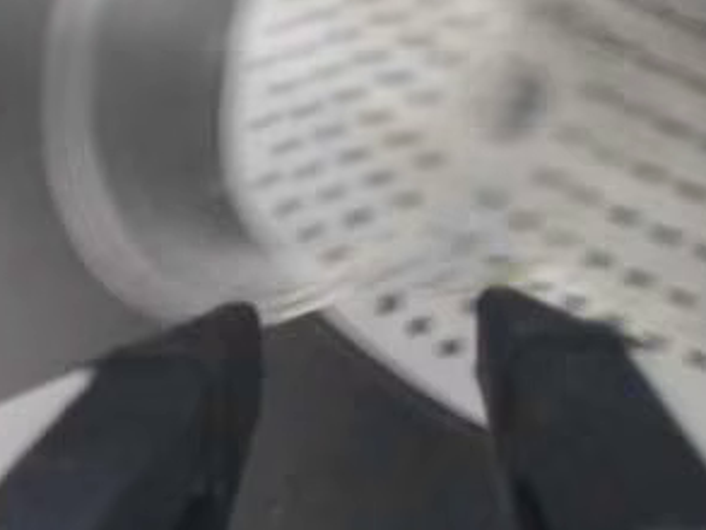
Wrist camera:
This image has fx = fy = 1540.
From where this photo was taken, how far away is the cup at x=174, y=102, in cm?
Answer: 39.8 cm
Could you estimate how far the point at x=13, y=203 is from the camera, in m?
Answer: 0.434 m
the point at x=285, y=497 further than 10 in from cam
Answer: yep
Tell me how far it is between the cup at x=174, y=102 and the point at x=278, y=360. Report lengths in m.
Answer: 0.080 m
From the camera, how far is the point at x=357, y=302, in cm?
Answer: 31.1 cm
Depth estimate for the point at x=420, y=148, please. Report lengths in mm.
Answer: 309 mm
